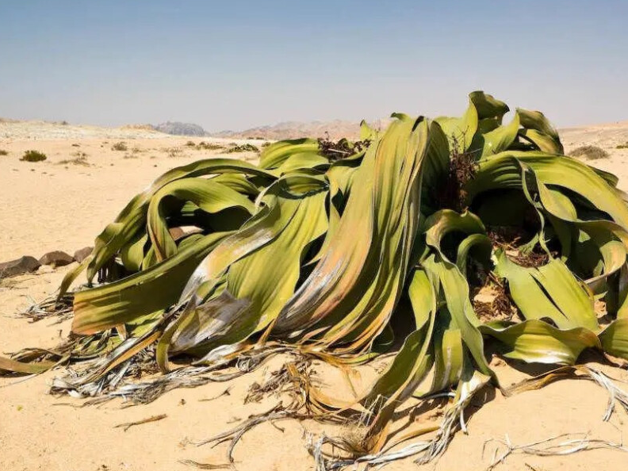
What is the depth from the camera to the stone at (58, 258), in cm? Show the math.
Opposite edges: (40, 263), (72, 256)
Actual size across the view ≈ 24.9 cm
Size in pixels = √((72 − 40)² + (263 − 256)²) = 33 px
Focal length ≈ 520 px
Depth = focal length × actual size / size in pixels = 520 × 24.9 / 33 = 392.4 cm
